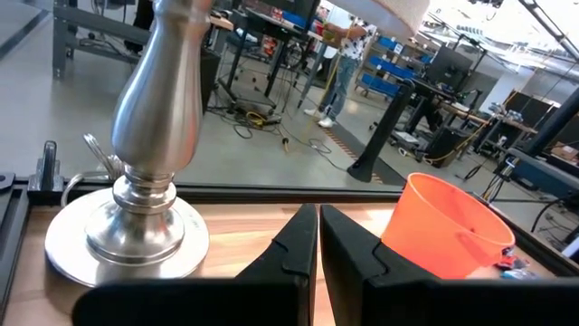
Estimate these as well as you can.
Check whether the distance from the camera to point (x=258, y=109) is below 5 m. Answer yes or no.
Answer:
yes
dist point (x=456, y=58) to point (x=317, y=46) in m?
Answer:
1.9 m
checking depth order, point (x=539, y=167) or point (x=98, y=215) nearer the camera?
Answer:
point (x=98, y=215)
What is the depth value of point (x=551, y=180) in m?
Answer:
0.9 m
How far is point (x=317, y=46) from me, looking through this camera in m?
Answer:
4.1 m
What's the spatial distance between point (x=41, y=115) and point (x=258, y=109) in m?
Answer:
1.9 m
